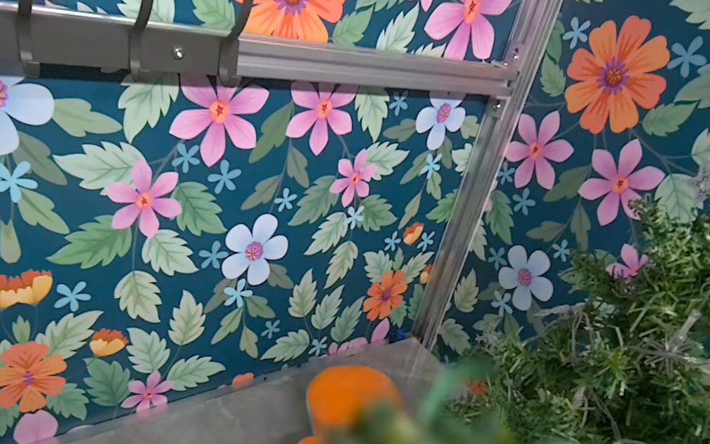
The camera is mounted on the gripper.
(1) Looking at this photo, what's the depth of pixel (76, 416)?
(a) 14.2 inches
(b) 21.5 inches
Solution: (b)
(2) What depth does the camera see pixel (16, 120) at?
(a) 4.0 inches
(b) 8.1 inches
(c) 16.2 inches
(d) 2.0 inches
Solution: (c)
(3) Which is at a greater distance from the camera, pixel (371, 79) or pixel (425, 350)?
(a) pixel (371, 79)
(b) pixel (425, 350)
Solution: (b)
(4) Is pixel (428, 218) at a shallower depth than pixel (87, 290)?
(a) No
(b) Yes
Solution: (a)
(5) From this vantage point, how far off is pixel (313, 88)?
(a) 21.9 inches
(b) 94.4 inches
(c) 45.4 inches
Solution: (a)
